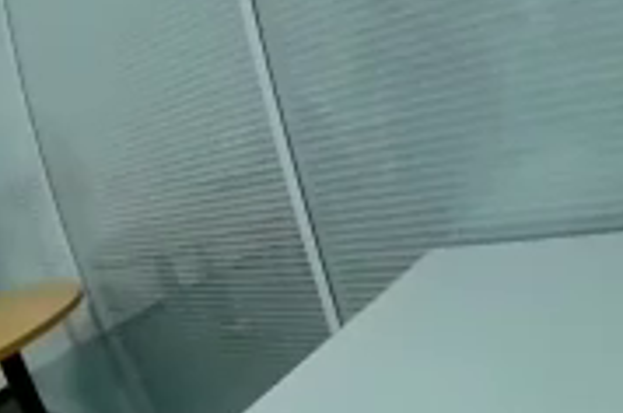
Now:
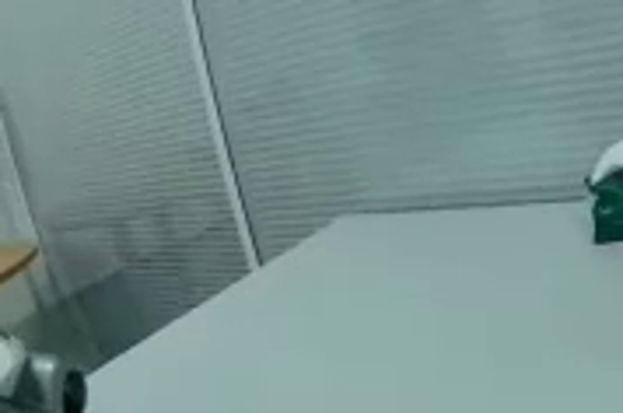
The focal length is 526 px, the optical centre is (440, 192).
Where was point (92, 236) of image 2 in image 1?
[138, 270]
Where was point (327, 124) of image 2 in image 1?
[407, 147]
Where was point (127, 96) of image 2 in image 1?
[177, 124]
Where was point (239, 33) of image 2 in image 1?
[305, 53]
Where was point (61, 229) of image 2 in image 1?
[106, 265]
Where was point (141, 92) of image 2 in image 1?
[193, 120]
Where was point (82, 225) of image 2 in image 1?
[129, 261]
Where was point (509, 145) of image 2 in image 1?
[611, 163]
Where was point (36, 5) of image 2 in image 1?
[72, 31]
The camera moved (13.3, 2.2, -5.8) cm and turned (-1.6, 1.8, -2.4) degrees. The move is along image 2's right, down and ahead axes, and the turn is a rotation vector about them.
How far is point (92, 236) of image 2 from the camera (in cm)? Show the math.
Same point in image 1: (138, 270)
Lens distortion: too large to triangulate
Estimated depth ≈ 143.7 cm
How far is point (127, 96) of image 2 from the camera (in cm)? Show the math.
Same point in image 1: (177, 124)
Lens distortion: too large to triangulate
Estimated depth ≈ 119.7 cm
